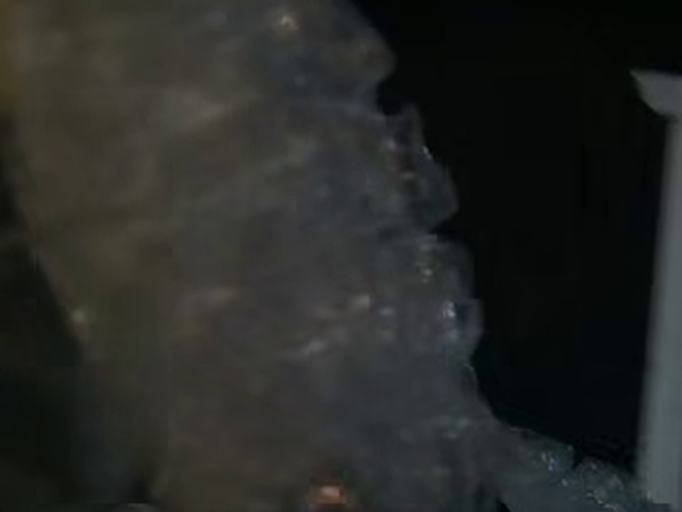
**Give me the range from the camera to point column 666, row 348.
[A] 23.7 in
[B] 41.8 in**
A

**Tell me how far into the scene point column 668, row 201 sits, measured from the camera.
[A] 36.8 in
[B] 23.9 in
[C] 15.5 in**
B

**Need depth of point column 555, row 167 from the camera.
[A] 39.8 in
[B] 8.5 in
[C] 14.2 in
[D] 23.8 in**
D

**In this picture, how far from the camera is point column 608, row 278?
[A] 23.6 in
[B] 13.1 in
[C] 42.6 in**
A

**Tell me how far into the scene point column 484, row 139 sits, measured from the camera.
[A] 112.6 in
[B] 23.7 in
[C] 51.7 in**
B

